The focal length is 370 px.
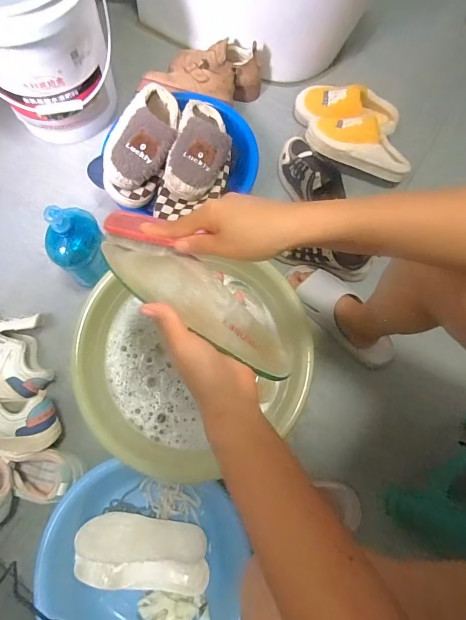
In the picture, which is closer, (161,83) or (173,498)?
(173,498)

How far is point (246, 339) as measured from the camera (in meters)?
0.36

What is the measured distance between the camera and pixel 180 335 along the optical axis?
1.001 ft

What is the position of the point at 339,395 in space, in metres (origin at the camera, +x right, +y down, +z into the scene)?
(0.209, 0.168, 0.769)

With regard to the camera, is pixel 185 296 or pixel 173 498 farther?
pixel 173 498

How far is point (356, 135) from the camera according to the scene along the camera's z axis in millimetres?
832

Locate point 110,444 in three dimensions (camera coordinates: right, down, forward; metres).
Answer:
(-0.193, 0.208, 0.573)

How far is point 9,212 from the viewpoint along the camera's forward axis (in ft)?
2.67

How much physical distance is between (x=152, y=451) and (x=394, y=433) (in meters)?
0.47

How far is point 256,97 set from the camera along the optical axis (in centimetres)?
92.5

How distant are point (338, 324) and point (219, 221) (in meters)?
0.52

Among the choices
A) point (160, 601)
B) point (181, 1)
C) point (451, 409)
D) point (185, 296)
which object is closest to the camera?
point (185, 296)

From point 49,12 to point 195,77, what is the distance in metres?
0.33

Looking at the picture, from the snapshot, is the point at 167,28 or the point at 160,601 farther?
the point at 167,28

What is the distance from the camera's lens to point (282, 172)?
0.85 m

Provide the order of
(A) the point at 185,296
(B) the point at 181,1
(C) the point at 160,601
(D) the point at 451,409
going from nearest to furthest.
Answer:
1. (A) the point at 185,296
2. (C) the point at 160,601
3. (D) the point at 451,409
4. (B) the point at 181,1

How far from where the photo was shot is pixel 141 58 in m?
0.95

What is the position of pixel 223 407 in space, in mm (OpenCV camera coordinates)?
(-9, 77, 301)

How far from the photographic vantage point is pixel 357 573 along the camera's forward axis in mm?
267

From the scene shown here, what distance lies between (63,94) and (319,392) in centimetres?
81.9

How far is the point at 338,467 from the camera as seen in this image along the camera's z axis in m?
0.73

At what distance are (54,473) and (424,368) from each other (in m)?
0.75

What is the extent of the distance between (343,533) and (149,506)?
0.52 m
